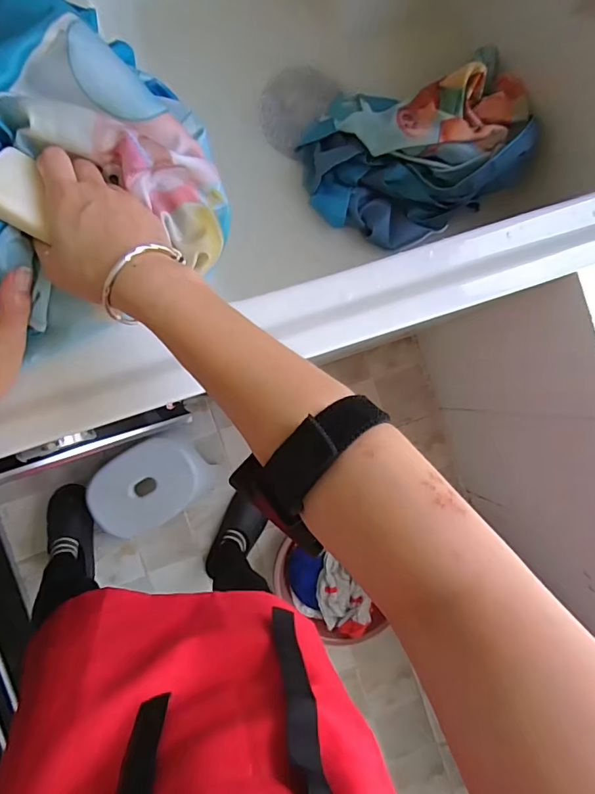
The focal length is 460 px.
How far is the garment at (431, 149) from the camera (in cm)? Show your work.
Edges: (308, 193), (536, 119)
Actual size ≈ 26.3 cm
Size in pixels = √((536 − 308)² + (193 − 119)²) = 240 px
Distance = focal length × actual size ÷ size in pixels = 460 × 26.3 ÷ 240 = 50.4 cm
